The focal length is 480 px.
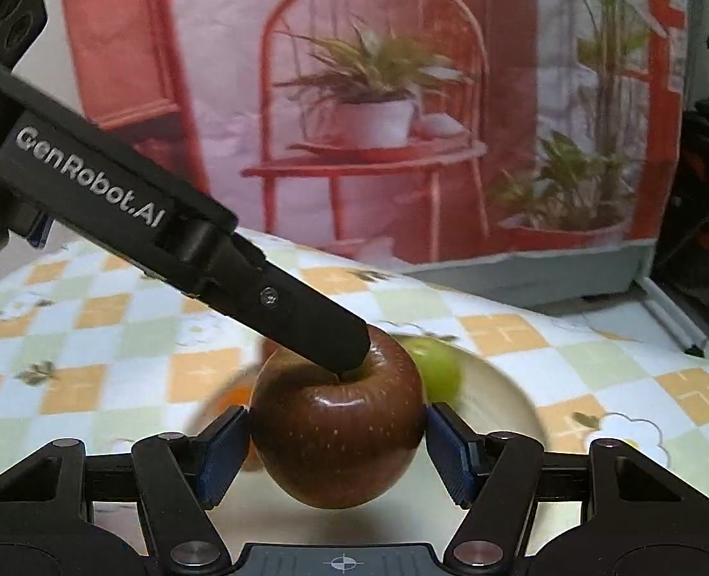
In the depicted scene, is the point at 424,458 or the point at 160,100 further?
the point at 160,100

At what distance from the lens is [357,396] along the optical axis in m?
0.131

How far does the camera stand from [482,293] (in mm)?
1068

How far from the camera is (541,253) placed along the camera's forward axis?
1015mm

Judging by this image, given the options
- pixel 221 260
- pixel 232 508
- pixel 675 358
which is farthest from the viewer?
pixel 675 358

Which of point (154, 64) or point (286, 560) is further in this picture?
point (154, 64)

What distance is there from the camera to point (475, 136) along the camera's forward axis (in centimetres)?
86.4

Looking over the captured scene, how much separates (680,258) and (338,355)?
4.094 ft

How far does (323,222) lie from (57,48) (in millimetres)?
802

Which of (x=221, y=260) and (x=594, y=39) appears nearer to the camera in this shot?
(x=221, y=260)

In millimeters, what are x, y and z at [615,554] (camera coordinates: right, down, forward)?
(35, 35, 49)

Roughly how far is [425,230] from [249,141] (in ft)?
1.258

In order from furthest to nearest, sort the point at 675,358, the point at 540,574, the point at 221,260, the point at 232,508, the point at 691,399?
1. the point at 675,358
2. the point at 691,399
3. the point at 232,508
4. the point at 221,260
5. the point at 540,574

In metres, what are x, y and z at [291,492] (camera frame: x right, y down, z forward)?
(-0.019, 0.062, 0.136)

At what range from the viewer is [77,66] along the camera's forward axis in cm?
68.2

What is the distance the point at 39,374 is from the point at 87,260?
210 mm

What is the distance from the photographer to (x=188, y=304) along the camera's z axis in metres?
0.407

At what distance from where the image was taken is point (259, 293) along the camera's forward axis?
0.395 ft

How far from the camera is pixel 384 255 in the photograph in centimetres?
96.9

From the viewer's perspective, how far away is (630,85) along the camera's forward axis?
2.702ft

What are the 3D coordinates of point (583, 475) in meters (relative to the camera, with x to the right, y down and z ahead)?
(0.046, 0.037, 0.083)

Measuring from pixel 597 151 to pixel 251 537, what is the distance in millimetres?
981

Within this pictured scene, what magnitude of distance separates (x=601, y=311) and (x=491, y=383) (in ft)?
3.364
